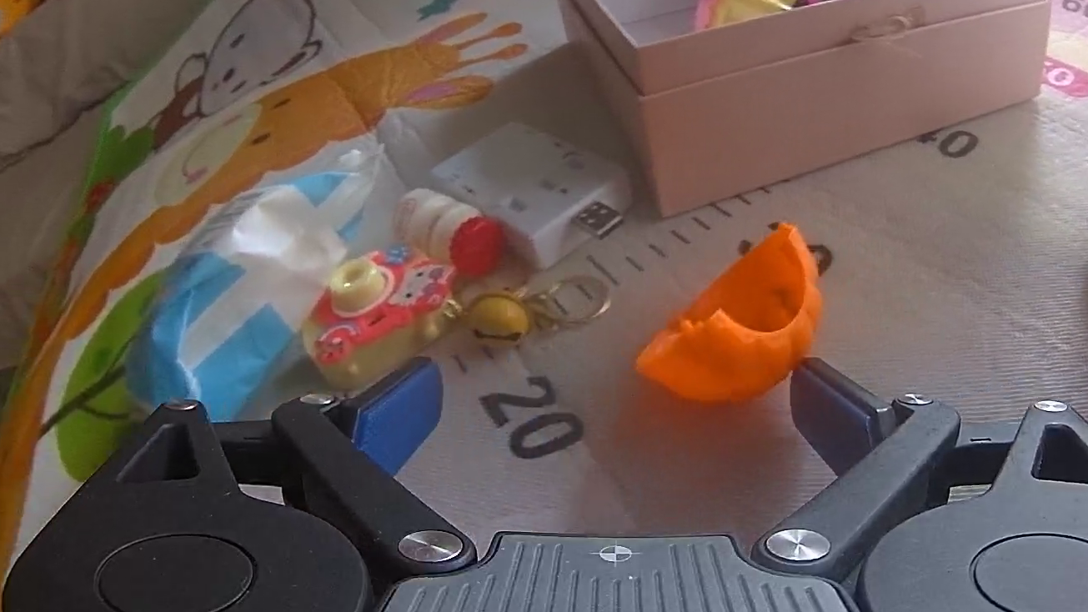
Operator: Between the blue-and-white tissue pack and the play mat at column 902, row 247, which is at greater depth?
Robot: the play mat
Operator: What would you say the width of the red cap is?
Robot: 0.8 in
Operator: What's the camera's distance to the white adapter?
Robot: 9.0 in
